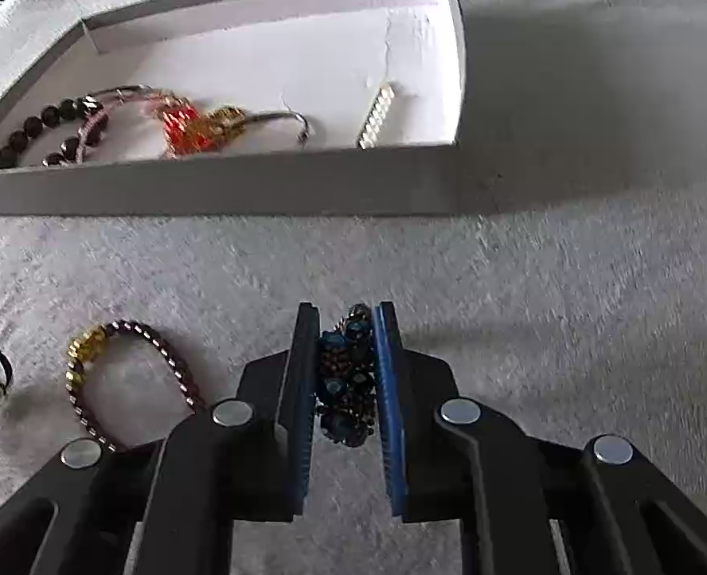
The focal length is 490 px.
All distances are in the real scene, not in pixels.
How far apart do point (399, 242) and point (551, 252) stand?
0.058m

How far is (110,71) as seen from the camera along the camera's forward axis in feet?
1.011

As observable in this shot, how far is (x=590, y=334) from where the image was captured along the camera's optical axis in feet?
0.494

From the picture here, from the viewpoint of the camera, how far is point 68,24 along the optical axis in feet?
1.299

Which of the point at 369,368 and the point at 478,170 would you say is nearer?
the point at 369,368

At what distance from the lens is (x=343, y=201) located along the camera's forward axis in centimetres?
18.6

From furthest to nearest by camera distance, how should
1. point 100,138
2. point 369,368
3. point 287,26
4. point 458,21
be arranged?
1. point 287,26
2. point 100,138
3. point 458,21
4. point 369,368

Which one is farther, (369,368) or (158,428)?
(158,428)

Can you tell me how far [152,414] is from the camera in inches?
6.20

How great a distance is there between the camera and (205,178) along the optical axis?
0.183 metres

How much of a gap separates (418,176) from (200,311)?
3.73 inches

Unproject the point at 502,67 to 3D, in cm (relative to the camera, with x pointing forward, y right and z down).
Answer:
(24.1, 8.4, -11.8)

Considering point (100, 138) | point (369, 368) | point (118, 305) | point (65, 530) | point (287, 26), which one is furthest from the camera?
point (287, 26)

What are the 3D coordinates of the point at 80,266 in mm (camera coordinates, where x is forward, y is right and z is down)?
(201, -125, -5)

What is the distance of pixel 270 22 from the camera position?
0.302 meters

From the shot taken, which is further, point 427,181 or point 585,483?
point 427,181

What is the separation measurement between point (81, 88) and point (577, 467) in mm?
373

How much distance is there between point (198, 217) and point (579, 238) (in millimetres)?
158

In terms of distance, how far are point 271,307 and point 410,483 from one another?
0.369 feet

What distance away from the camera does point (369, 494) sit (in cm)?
13.5

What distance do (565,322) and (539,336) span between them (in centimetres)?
1.1

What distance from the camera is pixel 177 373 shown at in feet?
0.535

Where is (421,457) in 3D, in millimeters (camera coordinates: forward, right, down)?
(78, 11, 29)
